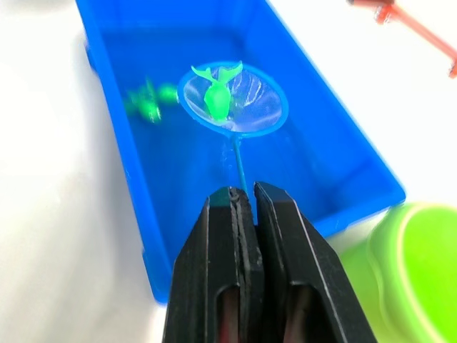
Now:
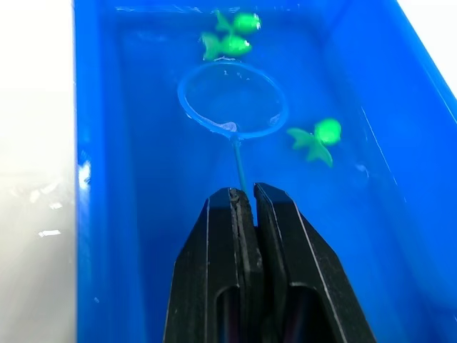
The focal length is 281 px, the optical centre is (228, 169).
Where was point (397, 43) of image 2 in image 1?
[293, 52]
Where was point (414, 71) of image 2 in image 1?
[305, 67]
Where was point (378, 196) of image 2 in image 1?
[299, 149]
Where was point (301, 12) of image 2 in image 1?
[232, 38]
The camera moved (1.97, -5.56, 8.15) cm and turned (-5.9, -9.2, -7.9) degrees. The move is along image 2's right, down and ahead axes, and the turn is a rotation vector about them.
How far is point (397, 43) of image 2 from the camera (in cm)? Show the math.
Same point in image 1: (293, 52)
Lens distortion: small
With the camera's turn undone = (293, 52) rotated by (5.9, 9.2, 7.9) degrees = (367, 23)
Parallax in x = 367 − 397 = -30 px
Pixels from centre = 367 − 228 = 139 px
Depth = (focal length × move right − pixels from centre × move ahead) / parallax = (281 × 1.97 − 139 × 8.15) / (-30) = (553.57 − 1132.85) / (-30) = -579.28 / (-30) = 19.3 cm
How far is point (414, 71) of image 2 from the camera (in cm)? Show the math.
Same point in image 1: (305, 67)
Lens distortion: small
With the camera's turn undone = (305, 67) rotated by (5.9, 9.2, 7.9) degrees = (378, 41)
Parallax in x = 378 − 414 = -36 px
Pixels from centre = 378 − 228 = 150 px
Depth = (focal length × move right − pixels from centre × move ahead) / parallax = (281 × 1.97 − 150 × 8.15) / (-36) = (553.57 − 1222.5) / (-36) = -668.93 / (-36) = 18.6 cm
